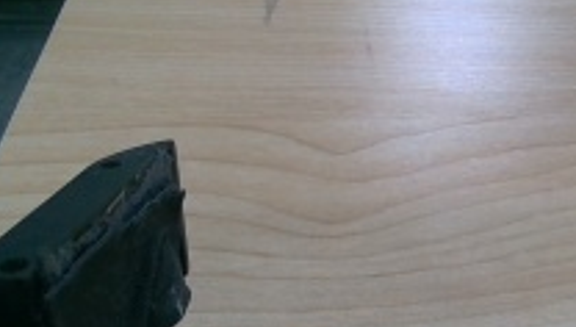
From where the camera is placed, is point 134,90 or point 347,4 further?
point 347,4

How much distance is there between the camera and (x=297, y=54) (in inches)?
8.17

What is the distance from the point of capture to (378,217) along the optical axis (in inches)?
6.18

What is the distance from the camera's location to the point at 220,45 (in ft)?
0.693

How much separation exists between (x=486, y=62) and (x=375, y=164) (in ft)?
0.215

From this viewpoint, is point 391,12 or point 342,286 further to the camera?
point 391,12

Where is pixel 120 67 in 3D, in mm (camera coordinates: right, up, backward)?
(-53, 31, -204)

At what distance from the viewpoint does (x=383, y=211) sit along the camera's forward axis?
158 mm

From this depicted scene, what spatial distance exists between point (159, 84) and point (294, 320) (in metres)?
0.095

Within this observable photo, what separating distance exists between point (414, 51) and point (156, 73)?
0.087 meters

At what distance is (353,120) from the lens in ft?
0.603

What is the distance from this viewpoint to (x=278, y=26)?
0.219 m

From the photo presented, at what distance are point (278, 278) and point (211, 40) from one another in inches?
3.96

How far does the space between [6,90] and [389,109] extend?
129.2 cm

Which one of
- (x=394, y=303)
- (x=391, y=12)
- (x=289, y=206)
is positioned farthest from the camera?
(x=391, y=12)

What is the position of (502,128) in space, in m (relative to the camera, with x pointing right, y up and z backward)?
(0.067, 0.011, -0.179)

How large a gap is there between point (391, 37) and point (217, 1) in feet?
0.220

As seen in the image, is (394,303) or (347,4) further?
(347,4)

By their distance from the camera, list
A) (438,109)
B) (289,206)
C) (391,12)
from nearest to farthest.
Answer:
(289,206)
(438,109)
(391,12)

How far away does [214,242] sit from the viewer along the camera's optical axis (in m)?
0.154

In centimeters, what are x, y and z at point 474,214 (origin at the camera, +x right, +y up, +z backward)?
(5.0, -1.4, -15.6)

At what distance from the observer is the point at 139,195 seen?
86 mm

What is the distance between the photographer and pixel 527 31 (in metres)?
0.216
